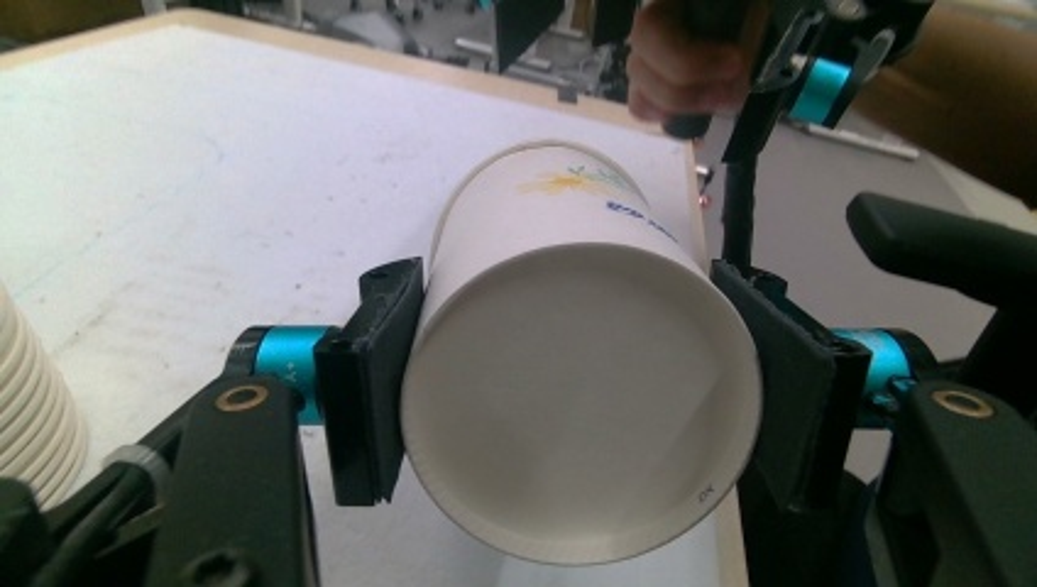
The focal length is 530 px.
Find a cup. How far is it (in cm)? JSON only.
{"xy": [575, 368], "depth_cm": 7.8}
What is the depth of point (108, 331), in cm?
21.9
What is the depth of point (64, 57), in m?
0.41
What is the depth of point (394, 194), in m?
0.33
